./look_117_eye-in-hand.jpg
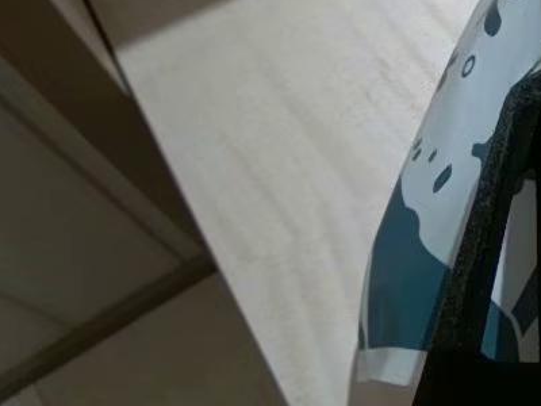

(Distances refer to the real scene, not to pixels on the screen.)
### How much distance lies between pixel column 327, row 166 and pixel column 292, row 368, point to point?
0.056 m

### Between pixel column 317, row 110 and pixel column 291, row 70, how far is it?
0.015 m

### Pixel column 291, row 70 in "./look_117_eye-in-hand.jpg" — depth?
0.265 m

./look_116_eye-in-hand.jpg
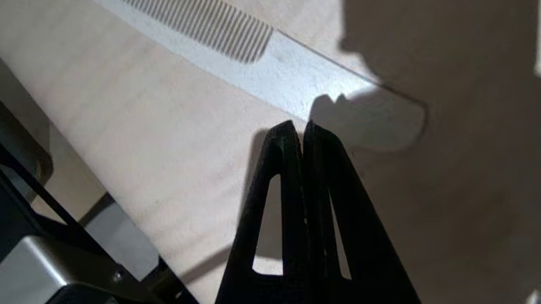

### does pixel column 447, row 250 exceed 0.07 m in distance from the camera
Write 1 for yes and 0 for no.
1

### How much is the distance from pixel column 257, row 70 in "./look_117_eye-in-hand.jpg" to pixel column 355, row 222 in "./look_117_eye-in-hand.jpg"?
0.055 m

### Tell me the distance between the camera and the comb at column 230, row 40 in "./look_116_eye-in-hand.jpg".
0.177 m

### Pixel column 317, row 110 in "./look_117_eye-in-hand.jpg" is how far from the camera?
0.260 m

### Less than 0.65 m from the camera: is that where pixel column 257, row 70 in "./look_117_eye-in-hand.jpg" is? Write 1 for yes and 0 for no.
1

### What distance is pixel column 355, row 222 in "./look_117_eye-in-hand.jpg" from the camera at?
0.249 m

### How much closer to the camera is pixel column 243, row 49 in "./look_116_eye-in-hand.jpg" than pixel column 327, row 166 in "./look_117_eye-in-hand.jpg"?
0.078 m

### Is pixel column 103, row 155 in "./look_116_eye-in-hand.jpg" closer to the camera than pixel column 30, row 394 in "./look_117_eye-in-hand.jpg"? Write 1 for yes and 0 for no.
1

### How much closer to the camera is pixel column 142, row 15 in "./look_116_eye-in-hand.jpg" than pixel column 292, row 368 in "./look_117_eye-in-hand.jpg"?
0.051 m

